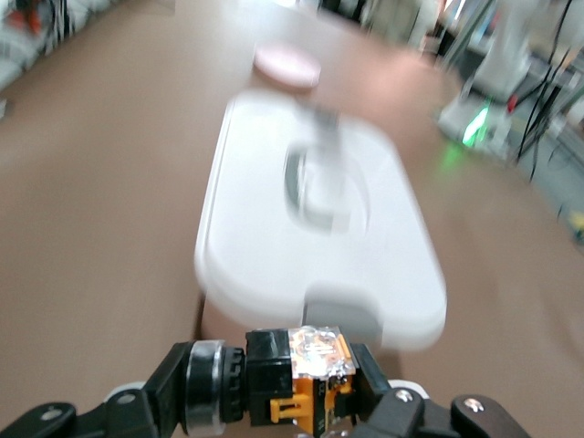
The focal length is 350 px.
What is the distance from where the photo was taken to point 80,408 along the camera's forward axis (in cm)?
31.1

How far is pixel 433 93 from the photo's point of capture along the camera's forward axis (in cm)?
131.9

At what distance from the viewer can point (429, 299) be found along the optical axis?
0.330 meters

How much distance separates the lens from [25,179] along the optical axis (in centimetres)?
45.7

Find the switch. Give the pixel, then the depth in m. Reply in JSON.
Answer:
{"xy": [310, 374], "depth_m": 0.122}

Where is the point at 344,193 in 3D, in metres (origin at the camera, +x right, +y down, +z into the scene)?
(0.056, -0.033, 0.399)

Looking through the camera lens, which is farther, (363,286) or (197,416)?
(363,286)

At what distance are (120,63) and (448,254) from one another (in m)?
0.759

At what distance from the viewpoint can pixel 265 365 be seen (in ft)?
0.403

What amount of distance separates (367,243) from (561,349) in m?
0.468

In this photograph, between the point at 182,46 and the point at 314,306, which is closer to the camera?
the point at 314,306

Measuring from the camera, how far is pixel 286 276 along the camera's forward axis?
292mm

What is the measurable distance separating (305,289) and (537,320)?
529 millimetres

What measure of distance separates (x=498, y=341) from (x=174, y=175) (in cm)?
56.5

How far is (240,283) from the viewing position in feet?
0.894

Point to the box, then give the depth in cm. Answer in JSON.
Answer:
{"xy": [274, 246], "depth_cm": 31.0}

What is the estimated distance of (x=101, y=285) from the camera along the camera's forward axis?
0.395 metres

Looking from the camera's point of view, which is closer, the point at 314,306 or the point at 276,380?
the point at 276,380

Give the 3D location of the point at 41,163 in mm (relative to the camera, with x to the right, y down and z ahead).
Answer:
(-349, -82, 483)
